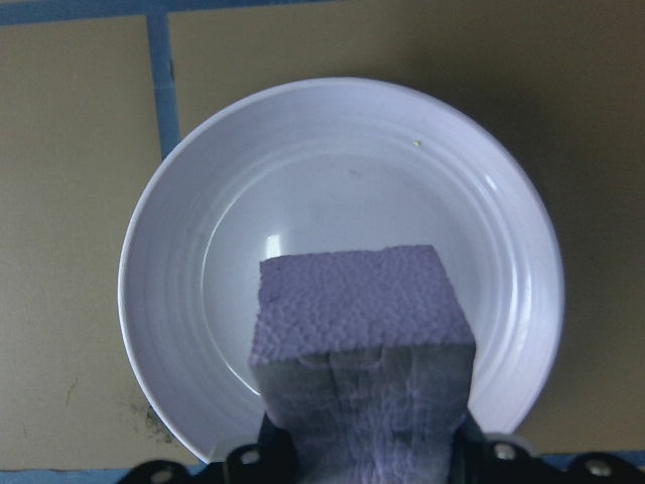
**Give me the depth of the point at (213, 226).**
8.8in

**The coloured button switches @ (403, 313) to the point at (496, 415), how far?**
I don't see any coloured button switches in this image.

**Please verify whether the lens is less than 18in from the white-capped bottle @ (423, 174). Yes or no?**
I don't see any white-capped bottle in this image.

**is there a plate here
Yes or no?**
Yes

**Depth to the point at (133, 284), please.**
8.4in

